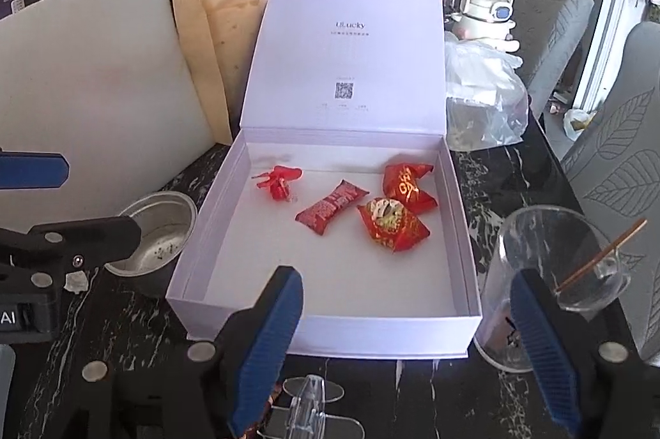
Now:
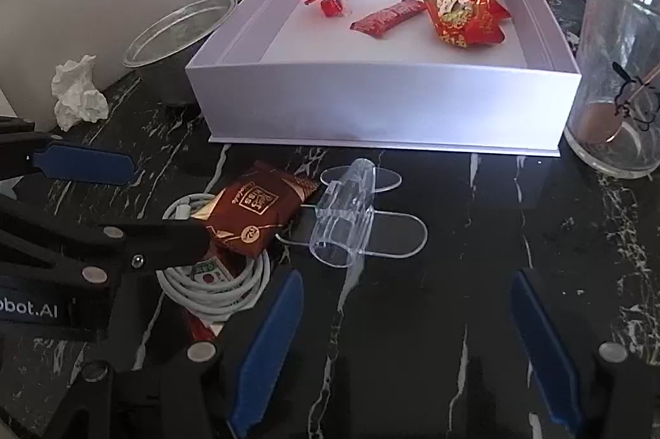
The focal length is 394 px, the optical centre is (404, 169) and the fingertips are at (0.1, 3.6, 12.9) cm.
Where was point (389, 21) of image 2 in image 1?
[329, 216]
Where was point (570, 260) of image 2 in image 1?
out of view
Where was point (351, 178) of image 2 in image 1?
[308, 396]
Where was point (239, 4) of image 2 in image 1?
[199, 211]
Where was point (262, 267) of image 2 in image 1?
out of view
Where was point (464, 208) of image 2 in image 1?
[391, 408]
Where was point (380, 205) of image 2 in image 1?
[329, 411]
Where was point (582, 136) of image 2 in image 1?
[486, 343]
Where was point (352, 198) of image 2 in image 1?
[310, 411]
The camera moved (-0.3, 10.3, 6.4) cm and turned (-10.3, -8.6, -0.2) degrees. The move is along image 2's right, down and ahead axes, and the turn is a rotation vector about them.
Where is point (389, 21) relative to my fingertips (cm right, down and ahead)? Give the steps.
Match in image 1: (329, 216)
Lens distortion: too large to triangulate
Estimated depth ~ 31.9 cm
Right of the camera ~ -1.3 cm
Down from the camera ~ -12.7 cm
From the fingertips = (right, down, depth) - fingertips = (-1.3, -12.7, 31.9) - (0.1, 3.6, 12.9) = (-1.4, -16.3, 19.0) cm
Between the fingers? no
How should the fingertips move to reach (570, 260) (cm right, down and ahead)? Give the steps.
Match in image 1: out of view, so can't triangulate
Estimated depth ~ 18.0 cm
Right of the camera ~ 8.2 cm
Down from the camera ~ 4.6 cm
From the fingertips = (right, down, depth) - fingertips = (8.2, 4.6, 18.0) - (0.1, 3.6, 12.9) = (8.1, 1.0, 5.1) cm
Between the fingers? no
